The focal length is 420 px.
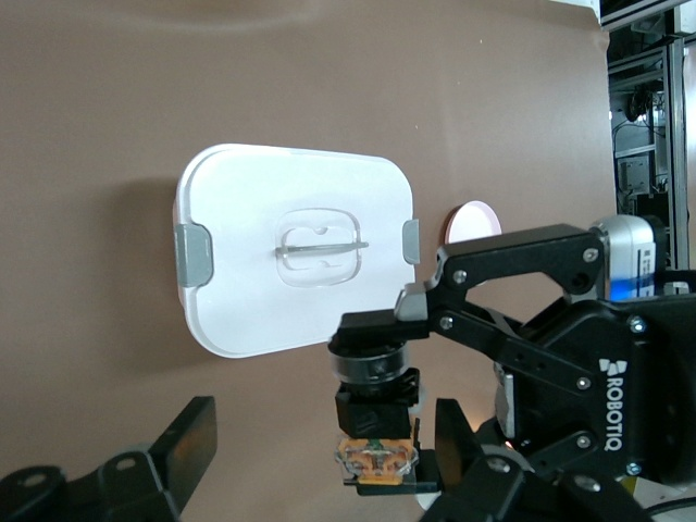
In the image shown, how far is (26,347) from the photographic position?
48.1 centimetres

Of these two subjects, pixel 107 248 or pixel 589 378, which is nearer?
pixel 589 378

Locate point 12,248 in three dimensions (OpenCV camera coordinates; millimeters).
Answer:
(-381, -19, 470)

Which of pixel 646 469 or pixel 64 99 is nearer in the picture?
pixel 646 469

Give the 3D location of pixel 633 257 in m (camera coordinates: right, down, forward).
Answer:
(0.131, -0.004, 0.194)

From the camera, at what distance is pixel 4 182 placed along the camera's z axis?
0.464 meters

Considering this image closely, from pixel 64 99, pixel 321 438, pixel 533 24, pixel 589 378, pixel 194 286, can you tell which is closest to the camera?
pixel 589 378

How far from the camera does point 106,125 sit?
20.37 inches

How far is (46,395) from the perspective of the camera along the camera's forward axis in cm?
49.3

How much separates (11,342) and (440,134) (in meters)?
0.775

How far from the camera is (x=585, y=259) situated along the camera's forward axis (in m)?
0.189

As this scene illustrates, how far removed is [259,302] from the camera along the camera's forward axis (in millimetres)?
482

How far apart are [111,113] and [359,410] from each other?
0.506 metres

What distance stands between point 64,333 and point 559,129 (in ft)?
3.900

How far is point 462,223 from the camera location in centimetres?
89.5

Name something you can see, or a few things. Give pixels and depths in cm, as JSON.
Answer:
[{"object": "switch", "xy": [375, 418], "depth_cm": 21.0}]

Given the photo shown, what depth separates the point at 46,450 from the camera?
49.5 cm

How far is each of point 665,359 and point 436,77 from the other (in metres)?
0.796
